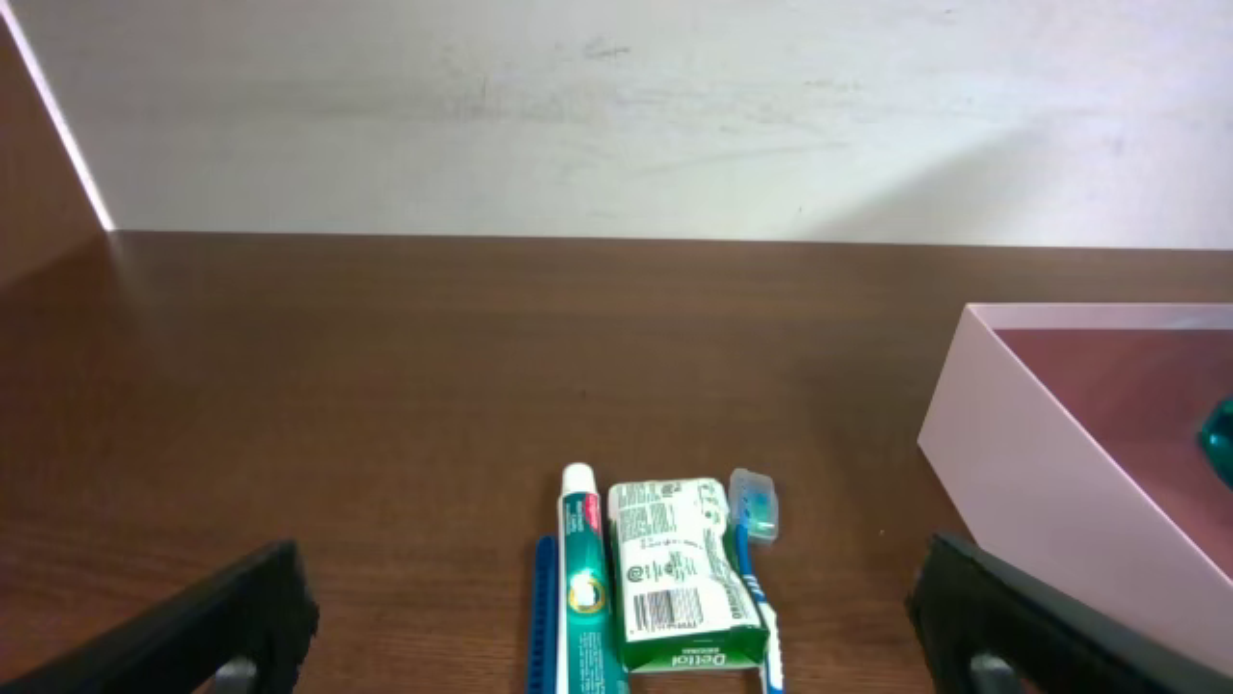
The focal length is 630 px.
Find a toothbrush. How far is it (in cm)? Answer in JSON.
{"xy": [752, 488], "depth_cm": 32.0}
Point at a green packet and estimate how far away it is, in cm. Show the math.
Location: (690, 627)
Opposite edges: (614, 581), (734, 572)
Size in the image = sqrt((734 - 614)^2 + (581 - 572)^2) = 120 px
Actual size ≈ 4.9 cm
Distance = focal length * actual size / size in the image = 630 * 4.9 / 120 = 25.7 cm
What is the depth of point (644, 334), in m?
0.47
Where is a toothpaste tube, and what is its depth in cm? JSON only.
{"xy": [602, 664], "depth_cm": 23.7}
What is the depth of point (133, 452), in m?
0.36
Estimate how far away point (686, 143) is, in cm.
57.2
